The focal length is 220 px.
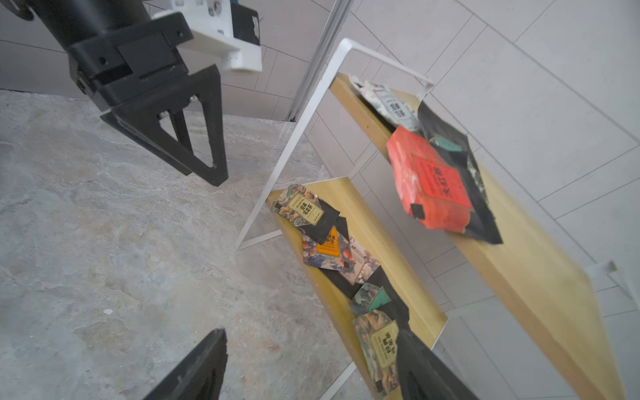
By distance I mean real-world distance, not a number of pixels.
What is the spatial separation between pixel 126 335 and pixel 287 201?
10.63 inches

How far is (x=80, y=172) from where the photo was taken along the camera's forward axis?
0.384 meters

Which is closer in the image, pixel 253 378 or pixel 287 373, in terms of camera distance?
pixel 253 378

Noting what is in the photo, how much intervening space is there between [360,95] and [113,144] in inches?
19.48

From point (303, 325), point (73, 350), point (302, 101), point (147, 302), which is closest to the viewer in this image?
point (73, 350)

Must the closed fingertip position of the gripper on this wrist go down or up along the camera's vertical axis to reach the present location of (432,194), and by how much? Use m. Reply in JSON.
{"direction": "up", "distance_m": 0.062}

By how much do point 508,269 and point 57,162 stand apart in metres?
0.614

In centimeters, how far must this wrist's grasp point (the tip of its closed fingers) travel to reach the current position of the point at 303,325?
35.5

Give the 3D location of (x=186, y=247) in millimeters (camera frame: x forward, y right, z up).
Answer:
(397, -219, -58)

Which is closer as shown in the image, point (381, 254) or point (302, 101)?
point (381, 254)

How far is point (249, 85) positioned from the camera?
0.691 metres

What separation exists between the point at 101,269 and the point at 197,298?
13.7 centimetres

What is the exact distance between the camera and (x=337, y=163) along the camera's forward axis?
734 mm

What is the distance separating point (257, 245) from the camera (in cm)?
46.7

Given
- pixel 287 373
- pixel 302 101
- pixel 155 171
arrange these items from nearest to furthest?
1. pixel 287 373
2. pixel 155 171
3. pixel 302 101

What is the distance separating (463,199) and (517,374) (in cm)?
55.3

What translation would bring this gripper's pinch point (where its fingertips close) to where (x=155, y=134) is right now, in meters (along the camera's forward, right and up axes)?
(0.049, -0.100, 0.097)

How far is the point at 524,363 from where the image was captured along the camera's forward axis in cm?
45.8

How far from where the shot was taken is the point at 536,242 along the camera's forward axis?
0.716 ft

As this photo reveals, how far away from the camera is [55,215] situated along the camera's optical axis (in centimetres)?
33.4

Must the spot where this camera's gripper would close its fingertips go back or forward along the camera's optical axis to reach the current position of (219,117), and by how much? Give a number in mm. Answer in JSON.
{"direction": "forward", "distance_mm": 74}

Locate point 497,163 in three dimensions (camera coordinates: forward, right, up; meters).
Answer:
(0.444, 0.372, 0.090)

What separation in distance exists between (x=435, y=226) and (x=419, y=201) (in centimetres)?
1.8

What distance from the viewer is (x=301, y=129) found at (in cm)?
24.3

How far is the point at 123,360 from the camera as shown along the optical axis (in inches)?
11.12

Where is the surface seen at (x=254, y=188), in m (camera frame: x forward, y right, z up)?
(0.553, -0.137, 0.054)
